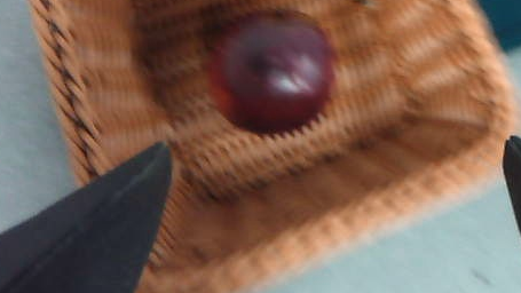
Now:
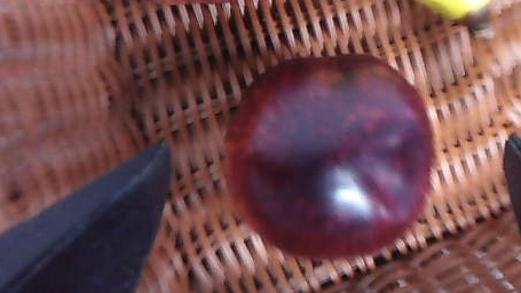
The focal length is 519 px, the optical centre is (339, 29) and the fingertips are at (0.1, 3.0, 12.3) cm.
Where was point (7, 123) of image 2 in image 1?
[80, 47]
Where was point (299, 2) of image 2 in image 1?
out of view
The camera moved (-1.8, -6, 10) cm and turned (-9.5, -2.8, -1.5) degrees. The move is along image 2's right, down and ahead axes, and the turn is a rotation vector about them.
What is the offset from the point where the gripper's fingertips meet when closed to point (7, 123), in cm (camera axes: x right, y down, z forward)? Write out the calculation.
Same point in image 1: (80, 47)
Lens distortion: small
Corrected for the turn = (80, 47) rotated by (9.5, 2.8, 1.5) degrees = (110, -45)
Shift in y = -45 - 123 = -168 px
Pixels from centre = -45 - 29 = -74 px
Depth = (focal length * move down - pixels from centre * move ahead) / shift = (519 * (-6) - (-74) * 10) / (-168) = (-3114 - (-740)) / (-168) = -2374 / (-168) = 14.1 cm
Right of the camera = (x - centre x) * depth / focal length = (7 - 339) * 14.1 / 519 = -9.0 cm
Down from the camera = (y - centre y) * depth / focal length = (123 - 29) * 14.1 / 519 = 2.6 cm
Offset = (right, down, depth) - fingertips = (-9.0, 2.6, 14.1) - (0.1, 3.0, 12.3) = (-9.1, -0.4, 1.8) cm
Between the fingers? no
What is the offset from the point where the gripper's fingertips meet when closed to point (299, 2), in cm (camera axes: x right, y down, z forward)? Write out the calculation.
Same point in image 1: out of view, so can't triangulate
Estimated depth ~ 20.0 cm
Right of the camera = (x - centre x) * depth / focal length = (299 - 339) * 20.0 / 519 = -1.5 cm
Down from the camera = (y - centre y) * depth / focal length = (2 - 29) * 20.0 / 519 = -1.0 cm
Offset = (right, down, depth) - fingertips = (-1.5, -1.0, 20.0) - (0.1, 3.0, 12.3) = (-1.6, -4.0, 7.7) cm
Between the fingers? no
